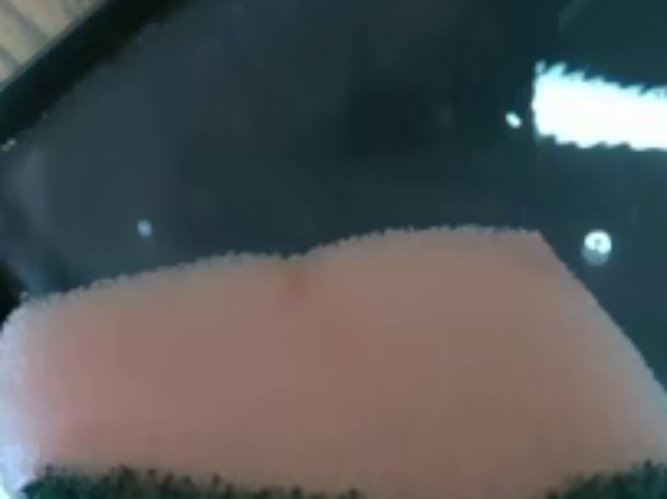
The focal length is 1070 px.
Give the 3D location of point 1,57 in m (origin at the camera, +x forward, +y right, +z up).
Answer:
(0.299, -0.093, 0.053)

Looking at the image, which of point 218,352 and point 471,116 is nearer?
point 218,352

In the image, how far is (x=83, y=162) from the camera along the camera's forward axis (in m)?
0.300

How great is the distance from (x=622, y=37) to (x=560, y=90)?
0.065 feet

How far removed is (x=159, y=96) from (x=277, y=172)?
1.50 inches

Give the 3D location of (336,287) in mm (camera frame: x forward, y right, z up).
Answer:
(82, 0, -3)

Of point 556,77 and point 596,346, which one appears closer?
point 596,346

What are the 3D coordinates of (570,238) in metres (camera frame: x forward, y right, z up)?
(0.293, 0.064, 0.003)

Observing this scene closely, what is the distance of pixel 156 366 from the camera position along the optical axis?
0.243 ft

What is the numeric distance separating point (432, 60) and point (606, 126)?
49 mm

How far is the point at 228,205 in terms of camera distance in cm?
30.0

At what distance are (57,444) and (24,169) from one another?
0.805 feet

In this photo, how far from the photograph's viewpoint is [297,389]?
0.073 m

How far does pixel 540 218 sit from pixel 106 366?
0.756ft

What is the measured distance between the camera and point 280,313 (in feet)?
0.260

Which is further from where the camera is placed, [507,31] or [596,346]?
[507,31]

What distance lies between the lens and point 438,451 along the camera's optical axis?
2.75 inches

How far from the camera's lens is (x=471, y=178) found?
0.292 meters

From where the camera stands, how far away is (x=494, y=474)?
0.069 meters

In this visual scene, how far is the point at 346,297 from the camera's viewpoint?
8.1cm
